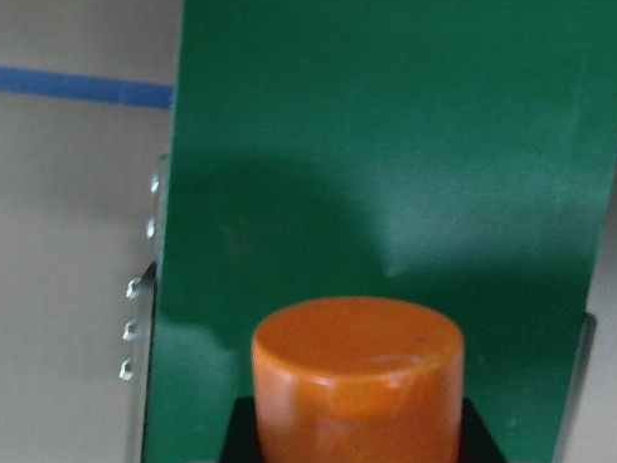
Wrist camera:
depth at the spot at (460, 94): 0.19 meters
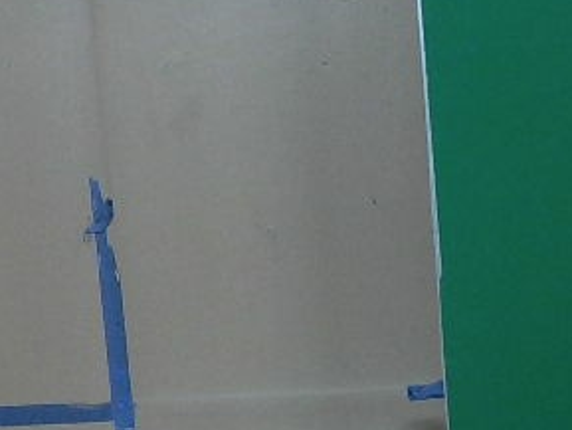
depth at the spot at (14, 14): 0.45 meters
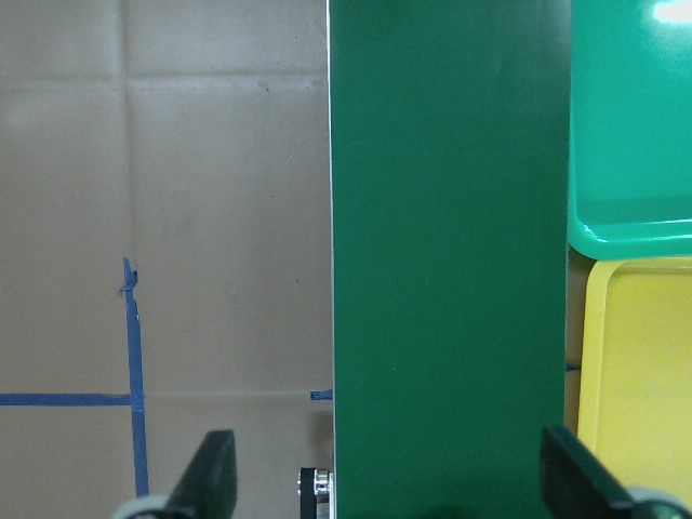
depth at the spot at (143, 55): 0.38 meters
